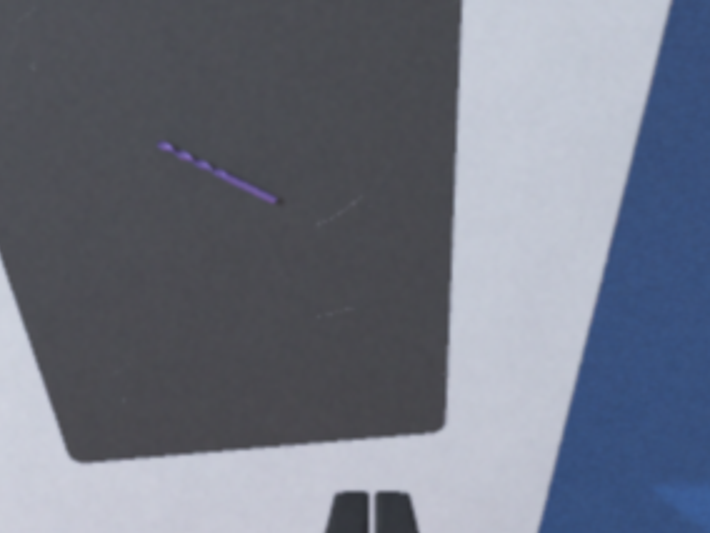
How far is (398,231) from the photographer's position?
422 mm

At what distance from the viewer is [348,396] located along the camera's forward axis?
1.557ft

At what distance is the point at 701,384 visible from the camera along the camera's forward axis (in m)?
1.372

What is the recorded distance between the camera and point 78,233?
40.9 centimetres

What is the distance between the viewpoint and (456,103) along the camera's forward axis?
0.391 metres

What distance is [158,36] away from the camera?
1.199ft

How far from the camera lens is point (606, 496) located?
1.499m
